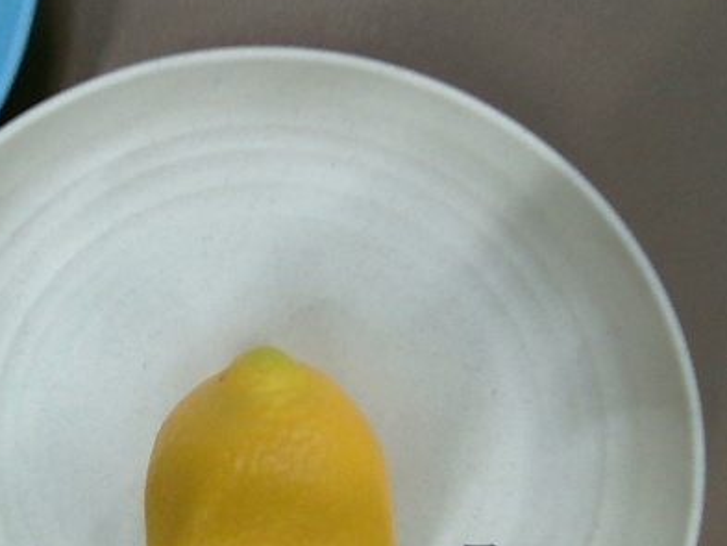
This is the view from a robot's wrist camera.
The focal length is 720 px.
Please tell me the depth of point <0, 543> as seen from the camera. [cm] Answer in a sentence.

I'd say 18.9 centimeters.

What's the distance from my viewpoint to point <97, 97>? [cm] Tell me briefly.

About 15.5 centimeters from the camera.

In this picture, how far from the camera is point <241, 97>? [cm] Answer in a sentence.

It's roughly 17.1 centimeters from the lens.

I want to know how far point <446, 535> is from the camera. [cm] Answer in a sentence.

I'd say 21.0 centimeters.

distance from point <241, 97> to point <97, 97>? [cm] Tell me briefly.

Somewhere around 3.4 centimeters.

